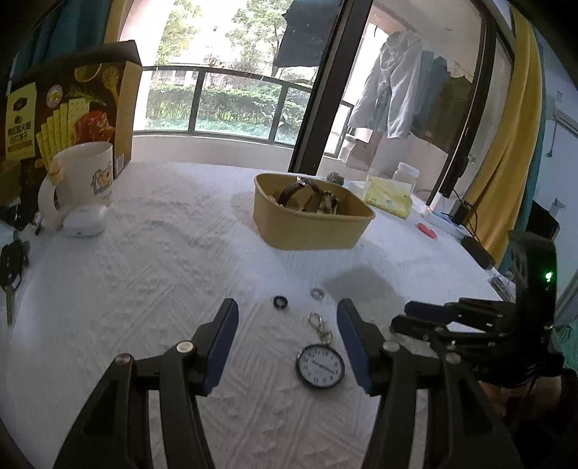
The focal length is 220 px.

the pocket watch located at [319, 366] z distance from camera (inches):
5.9
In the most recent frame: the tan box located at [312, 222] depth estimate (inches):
9.8
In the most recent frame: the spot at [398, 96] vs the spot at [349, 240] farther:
spot at [398, 96]
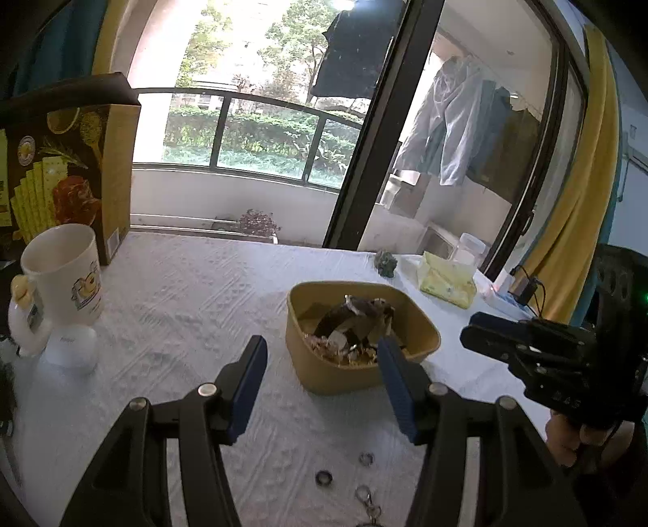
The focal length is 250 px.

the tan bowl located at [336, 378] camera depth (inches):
7.7
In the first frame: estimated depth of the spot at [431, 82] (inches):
36.7
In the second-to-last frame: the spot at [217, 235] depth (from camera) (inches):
10.1
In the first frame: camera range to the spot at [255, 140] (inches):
73.4
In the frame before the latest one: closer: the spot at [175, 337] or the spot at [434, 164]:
spot at [175, 337]
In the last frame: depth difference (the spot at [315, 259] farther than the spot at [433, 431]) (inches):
15.0
